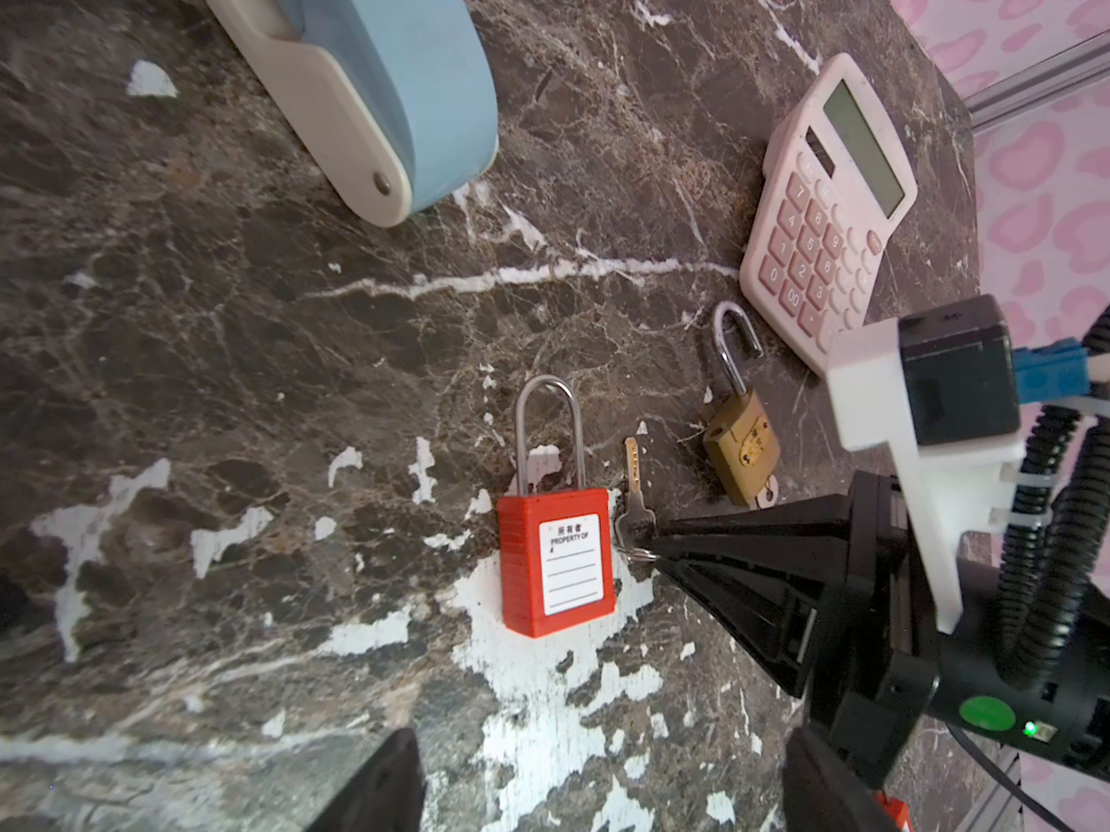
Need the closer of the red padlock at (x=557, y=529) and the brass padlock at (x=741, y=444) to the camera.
The red padlock is closer to the camera.

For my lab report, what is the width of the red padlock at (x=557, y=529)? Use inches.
Something like 1.6 inches.

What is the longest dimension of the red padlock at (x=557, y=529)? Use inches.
Roughly 3.6 inches.

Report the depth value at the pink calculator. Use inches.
13.0 inches, roughly.

